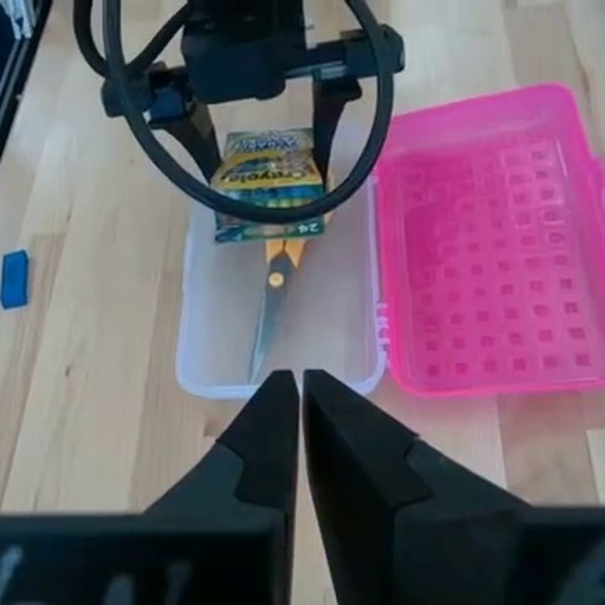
Along the gripper's forward direction, how far do the fingertips have left to the yellow-handled scissors at x=278, y=276 (mm)? Just the number.
286
